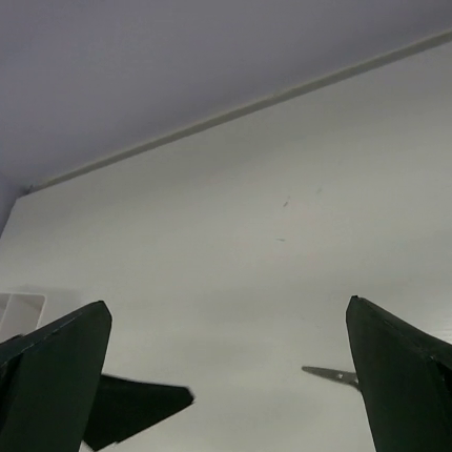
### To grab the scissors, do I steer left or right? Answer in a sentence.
In the photo, the scissors is found to the right of the gripper.

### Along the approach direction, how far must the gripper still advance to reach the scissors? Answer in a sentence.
Only counting the approach direction, the scissors is forward of the fingertip plane by 0.077 m.

